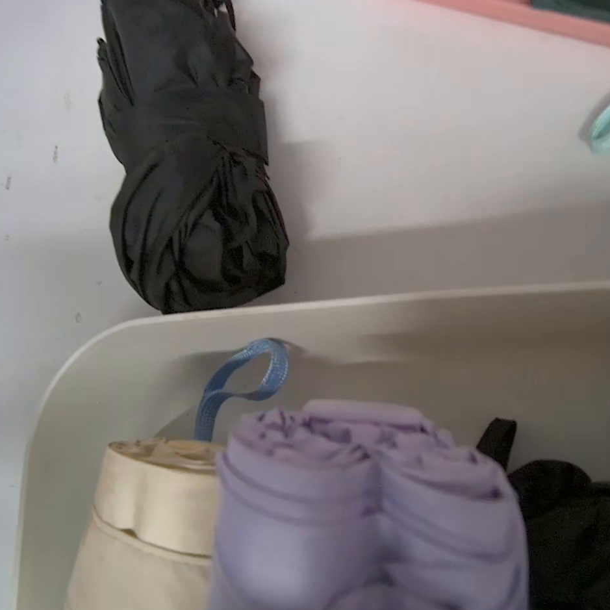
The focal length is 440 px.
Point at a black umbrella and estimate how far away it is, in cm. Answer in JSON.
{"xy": [199, 234], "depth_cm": 18.7}
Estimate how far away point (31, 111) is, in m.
0.30
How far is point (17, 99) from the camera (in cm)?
30.7
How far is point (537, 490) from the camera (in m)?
0.16
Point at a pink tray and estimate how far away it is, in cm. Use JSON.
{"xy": [507, 10], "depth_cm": 22.0}
